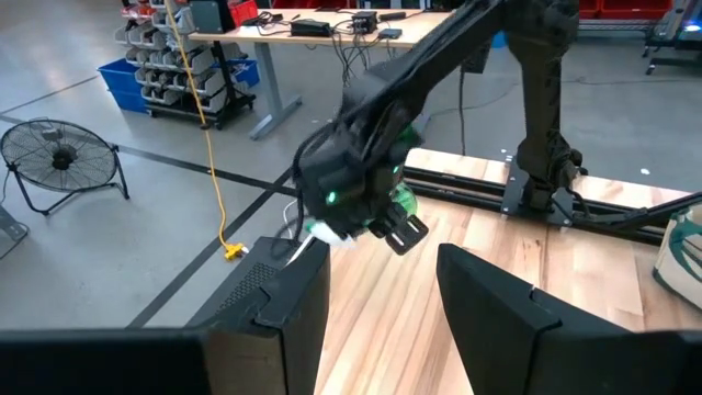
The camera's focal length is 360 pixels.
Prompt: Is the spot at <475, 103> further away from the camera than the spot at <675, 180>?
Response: Yes.

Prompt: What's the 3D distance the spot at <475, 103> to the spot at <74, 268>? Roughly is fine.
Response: 3.0 m.

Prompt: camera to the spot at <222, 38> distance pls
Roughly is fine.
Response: 2.3 m.

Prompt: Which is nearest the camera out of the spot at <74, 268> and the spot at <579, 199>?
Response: The spot at <579, 199>.

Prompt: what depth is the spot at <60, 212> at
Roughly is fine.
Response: 2.3 m.

